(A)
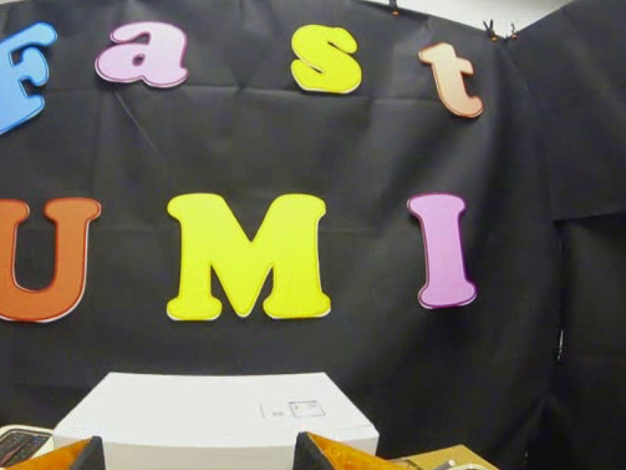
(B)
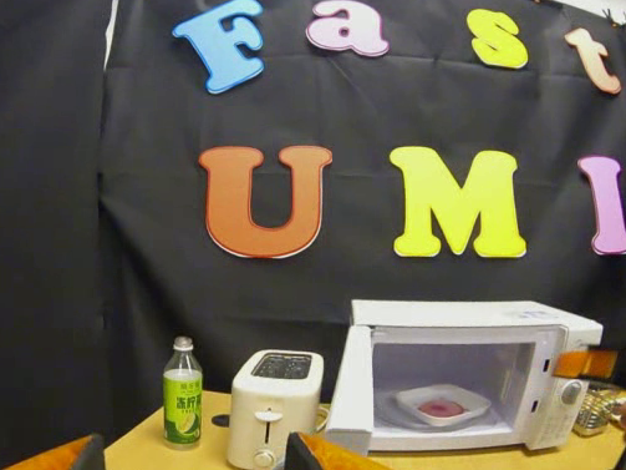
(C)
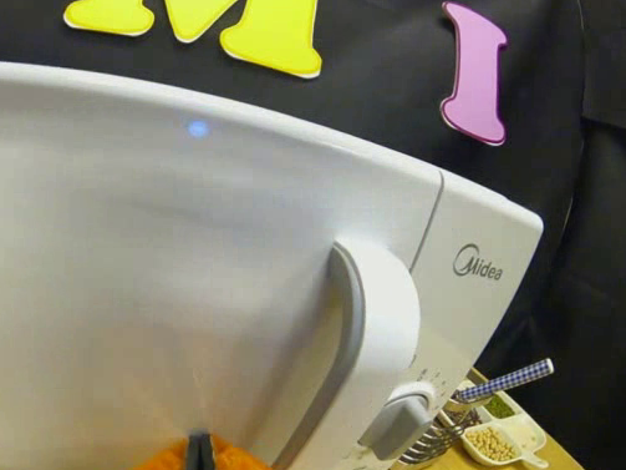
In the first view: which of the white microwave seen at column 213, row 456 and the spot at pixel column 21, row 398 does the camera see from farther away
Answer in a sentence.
Between the white microwave seen at column 213, row 456 and the spot at pixel column 21, row 398, the greater distance from the camera belongs to the spot at pixel column 21, row 398.
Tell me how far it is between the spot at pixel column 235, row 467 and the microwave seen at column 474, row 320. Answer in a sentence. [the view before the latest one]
Going straight from the spot at pixel column 235, row 467 to the microwave seen at column 474, row 320 covers 43.2 cm.
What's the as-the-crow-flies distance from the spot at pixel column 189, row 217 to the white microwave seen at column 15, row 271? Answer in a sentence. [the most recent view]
Going straight from the spot at pixel column 189, row 217 to the white microwave seen at column 15, row 271 covers 5.0 cm.
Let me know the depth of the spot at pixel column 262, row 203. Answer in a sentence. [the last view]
The spot at pixel column 262, row 203 appears at a camera distance of 10.0 cm.
